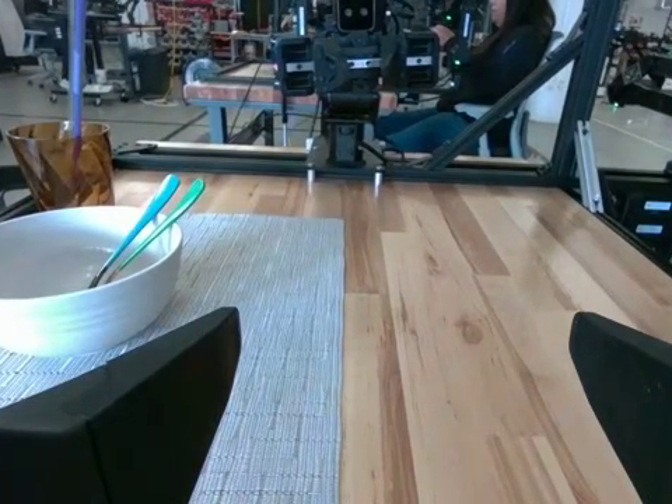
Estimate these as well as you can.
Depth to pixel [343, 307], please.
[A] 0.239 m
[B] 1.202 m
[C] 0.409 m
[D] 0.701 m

[C] 0.409 m

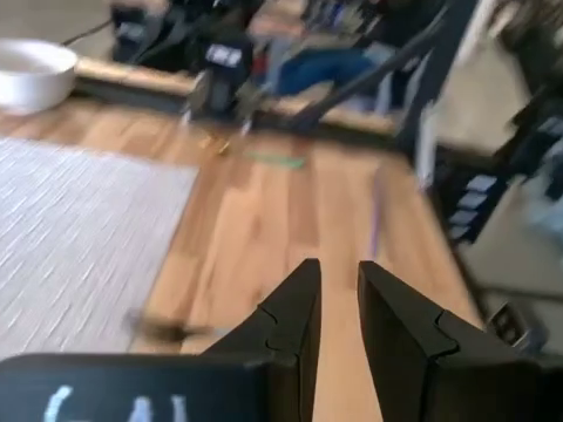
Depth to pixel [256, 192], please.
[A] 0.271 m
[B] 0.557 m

[B] 0.557 m

